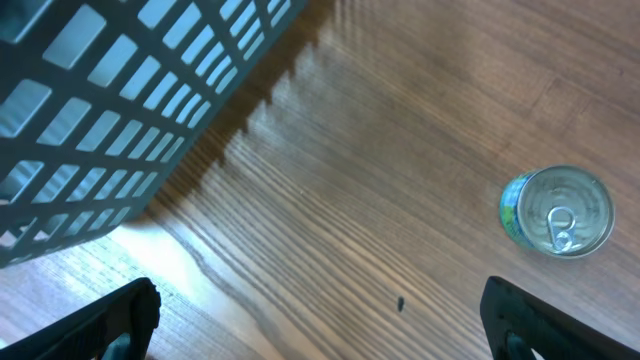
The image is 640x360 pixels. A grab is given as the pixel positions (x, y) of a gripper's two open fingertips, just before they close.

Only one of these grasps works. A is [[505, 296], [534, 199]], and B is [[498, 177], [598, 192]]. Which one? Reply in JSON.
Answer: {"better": "B", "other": "finger_hits_object"}

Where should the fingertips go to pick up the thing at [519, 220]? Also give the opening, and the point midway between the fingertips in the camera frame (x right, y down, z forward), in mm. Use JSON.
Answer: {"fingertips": [[542, 160], [546, 262]], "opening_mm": 90, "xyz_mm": [198, 27, 284]}

